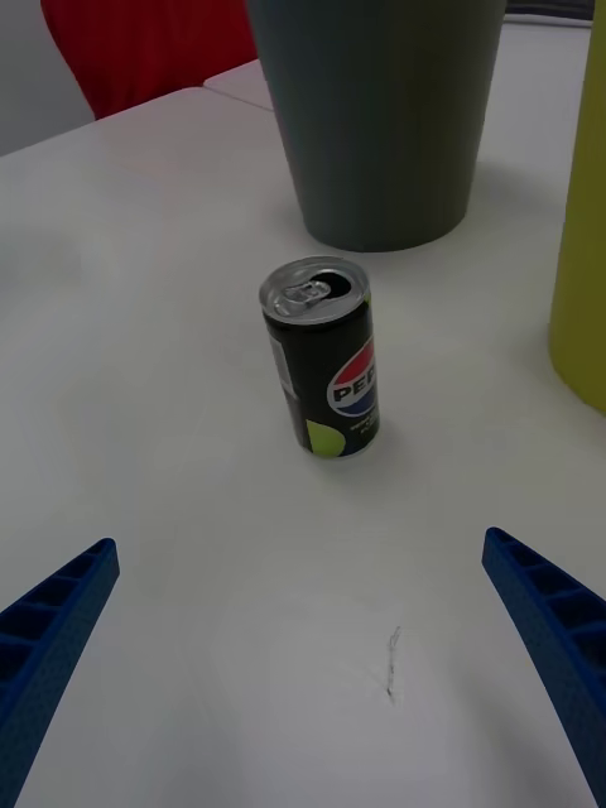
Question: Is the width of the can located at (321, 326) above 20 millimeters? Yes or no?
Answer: Yes.

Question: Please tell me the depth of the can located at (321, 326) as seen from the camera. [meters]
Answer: 0.215 meters.

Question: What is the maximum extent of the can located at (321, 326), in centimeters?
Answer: 10.8 centimeters.

